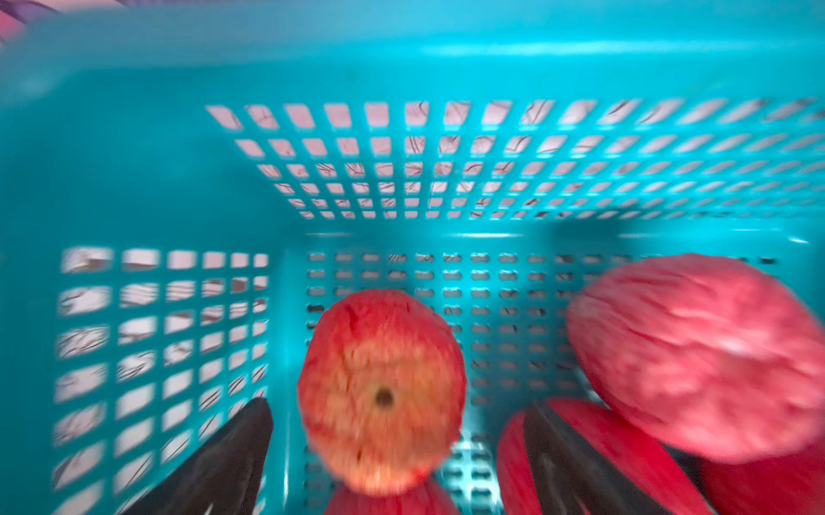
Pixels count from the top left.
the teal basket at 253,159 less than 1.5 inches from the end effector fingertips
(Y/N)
N.
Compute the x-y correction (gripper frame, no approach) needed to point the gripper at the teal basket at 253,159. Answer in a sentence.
The in-plane displacement from the gripper axis to the teal basket at 253,159 amounts to 2.0 inches to the left and 2.7 inches up.
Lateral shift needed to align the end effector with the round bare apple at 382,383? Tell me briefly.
Something like 0.2 inches to the left.
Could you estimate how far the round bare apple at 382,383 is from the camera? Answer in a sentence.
The camera is 3.8 inches from the round bare apple at 382,383.
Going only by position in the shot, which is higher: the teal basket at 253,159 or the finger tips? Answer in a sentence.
The teal basket at 253,159 is higher in the shot.
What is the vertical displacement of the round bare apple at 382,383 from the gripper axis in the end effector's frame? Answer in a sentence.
Move 0.3 inches up.
